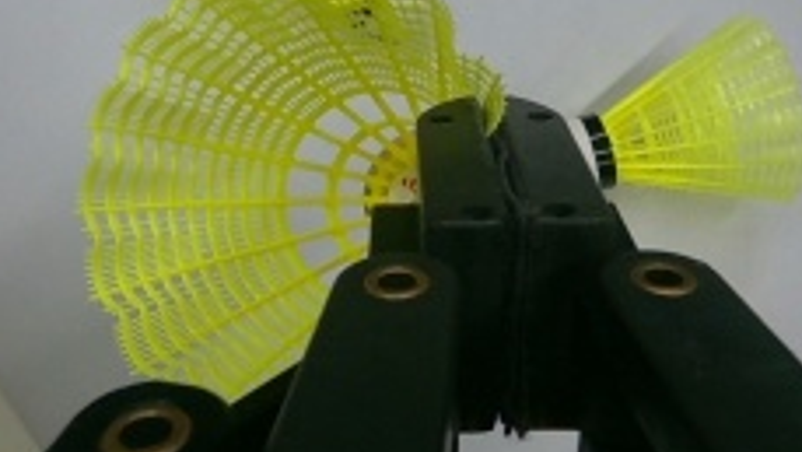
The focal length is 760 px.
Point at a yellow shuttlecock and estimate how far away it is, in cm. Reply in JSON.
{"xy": [702, 131], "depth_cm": 24.1}
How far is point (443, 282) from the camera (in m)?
0.080
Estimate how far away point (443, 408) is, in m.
0.062
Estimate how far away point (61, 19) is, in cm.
26.2
